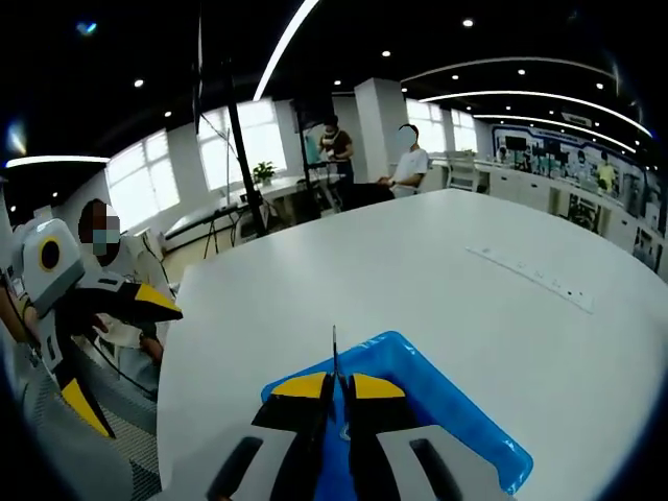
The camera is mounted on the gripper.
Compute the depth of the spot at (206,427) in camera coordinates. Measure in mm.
146 millimeters
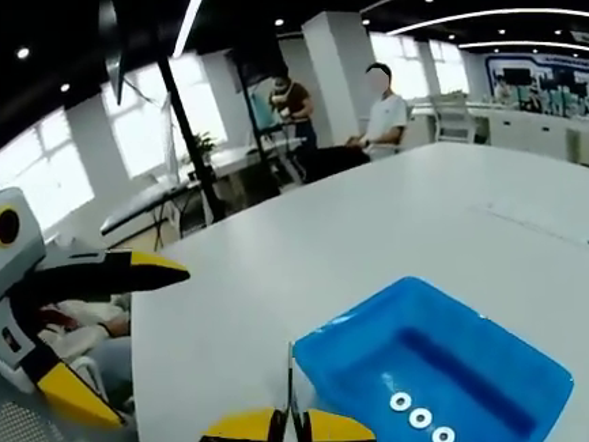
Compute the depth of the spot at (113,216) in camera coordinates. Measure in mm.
716 millimeters
